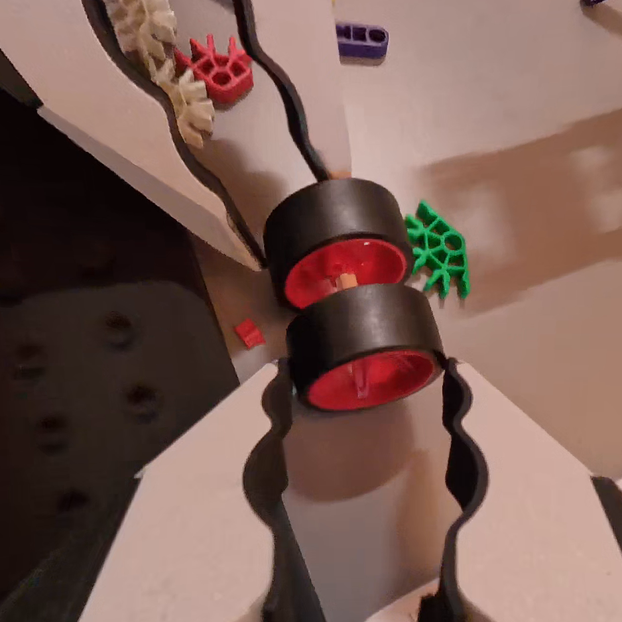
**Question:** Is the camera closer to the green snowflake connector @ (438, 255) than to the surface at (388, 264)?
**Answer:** no

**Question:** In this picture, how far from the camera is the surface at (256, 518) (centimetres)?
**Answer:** 8 centimetres

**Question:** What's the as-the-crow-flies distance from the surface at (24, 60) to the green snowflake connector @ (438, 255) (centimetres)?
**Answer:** 13 centimetres

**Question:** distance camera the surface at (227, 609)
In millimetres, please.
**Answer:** 64 millimetres

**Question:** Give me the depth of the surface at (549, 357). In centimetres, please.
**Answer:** 18 centimetres

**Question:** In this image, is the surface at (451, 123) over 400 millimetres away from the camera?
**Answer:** no

